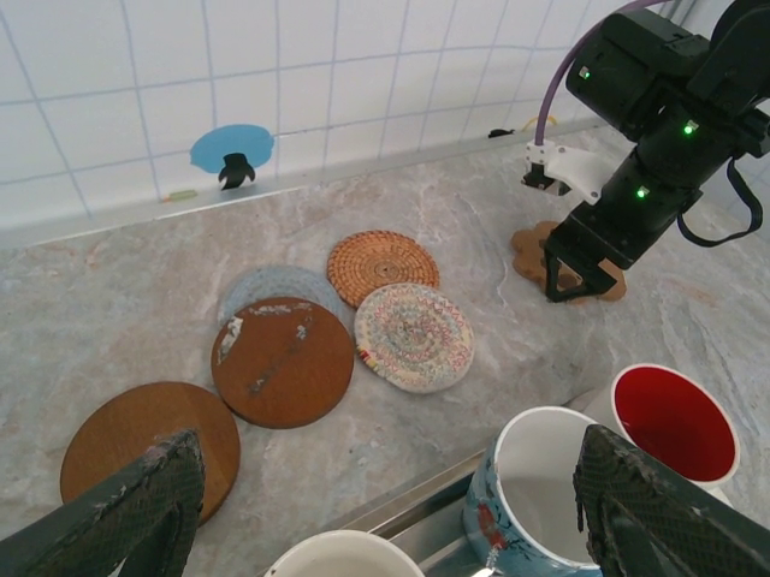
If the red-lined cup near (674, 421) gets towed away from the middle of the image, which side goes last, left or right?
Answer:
left
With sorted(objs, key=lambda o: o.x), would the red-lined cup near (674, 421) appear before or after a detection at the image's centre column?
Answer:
after
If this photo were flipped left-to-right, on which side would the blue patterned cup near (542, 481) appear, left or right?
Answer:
left
